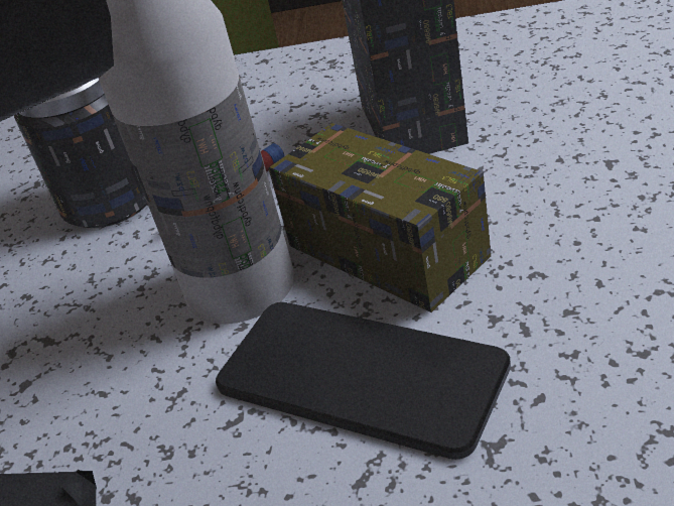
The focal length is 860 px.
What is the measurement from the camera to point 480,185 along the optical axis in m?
0.522

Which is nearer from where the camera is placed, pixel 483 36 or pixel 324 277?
pixel 324 277

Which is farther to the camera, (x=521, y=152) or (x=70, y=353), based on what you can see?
(x=521, y=152)

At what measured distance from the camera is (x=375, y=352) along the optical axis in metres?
0.502

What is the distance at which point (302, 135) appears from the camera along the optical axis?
0.727 meters

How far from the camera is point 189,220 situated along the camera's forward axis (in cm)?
50.5

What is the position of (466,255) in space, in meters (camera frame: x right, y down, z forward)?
(0.081, 0.002, 0.538)

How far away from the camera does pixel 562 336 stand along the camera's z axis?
0.496 meters

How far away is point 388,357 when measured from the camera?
49.7 centimetres

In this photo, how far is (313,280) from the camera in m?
0.575

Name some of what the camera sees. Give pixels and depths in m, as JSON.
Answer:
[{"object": "phone", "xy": [369, 377], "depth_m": 0.487}, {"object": "box", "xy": [404, 42], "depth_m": 0.609}, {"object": "jar", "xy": [83, 157], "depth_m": 0.628}]

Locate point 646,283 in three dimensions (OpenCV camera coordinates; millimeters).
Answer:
(184, 18, 517)

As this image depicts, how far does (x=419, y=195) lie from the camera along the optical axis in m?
0.512

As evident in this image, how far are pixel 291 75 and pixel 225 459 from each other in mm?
449

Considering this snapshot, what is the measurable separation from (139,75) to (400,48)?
227 mm

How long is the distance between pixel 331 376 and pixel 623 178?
0.847 feet

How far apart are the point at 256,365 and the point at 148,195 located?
0.393 ft

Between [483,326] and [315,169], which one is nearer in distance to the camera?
[483,326]
